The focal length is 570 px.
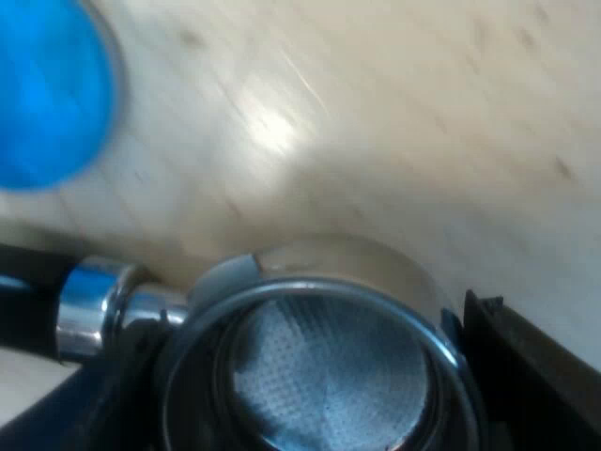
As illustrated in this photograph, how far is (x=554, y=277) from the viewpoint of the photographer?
12.2cm

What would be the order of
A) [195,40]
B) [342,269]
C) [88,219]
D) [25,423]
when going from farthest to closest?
[88,219], [195,40], [342,269], [25,423]

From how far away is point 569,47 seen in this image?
0.347 feet

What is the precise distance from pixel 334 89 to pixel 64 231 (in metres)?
0.078

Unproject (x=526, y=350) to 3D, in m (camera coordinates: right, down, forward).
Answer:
(0.034, 0.018, 0.089)

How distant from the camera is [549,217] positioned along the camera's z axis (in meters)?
0.118

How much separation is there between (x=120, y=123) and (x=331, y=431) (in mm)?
83

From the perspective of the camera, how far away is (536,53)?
10.8 centimetres

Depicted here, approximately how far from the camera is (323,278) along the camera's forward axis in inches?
3.79

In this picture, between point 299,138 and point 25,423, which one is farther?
point 299,138

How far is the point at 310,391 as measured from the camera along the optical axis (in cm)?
12.2

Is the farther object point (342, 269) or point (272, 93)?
point (272, 93)

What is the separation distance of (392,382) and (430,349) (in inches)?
0.94

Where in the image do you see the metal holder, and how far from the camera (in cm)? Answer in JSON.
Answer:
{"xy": [329, 395], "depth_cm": 12.2}

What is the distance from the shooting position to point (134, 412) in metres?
0.090

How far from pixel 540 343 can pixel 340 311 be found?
0.129ft

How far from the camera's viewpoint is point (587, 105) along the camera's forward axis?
0.109 metres

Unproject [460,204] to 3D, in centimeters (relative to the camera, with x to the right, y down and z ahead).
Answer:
(3.2, -0.7, 12.1)
